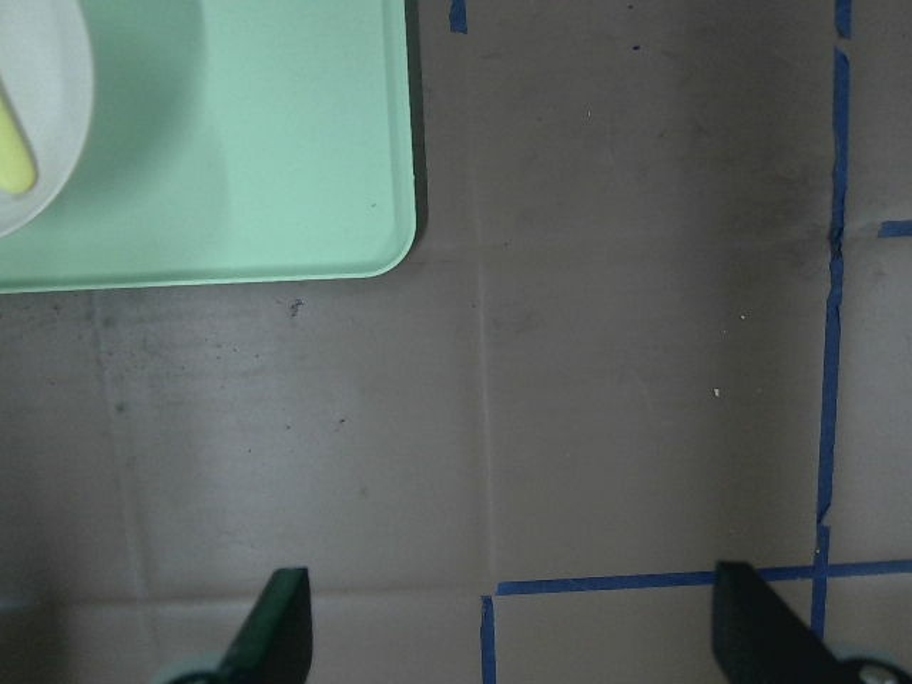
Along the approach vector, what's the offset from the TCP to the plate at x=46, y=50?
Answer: 25.9 centimetres
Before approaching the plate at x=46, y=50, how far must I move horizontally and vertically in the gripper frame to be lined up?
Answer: 26.5 centimetres to the left and 21.0 centimetres up
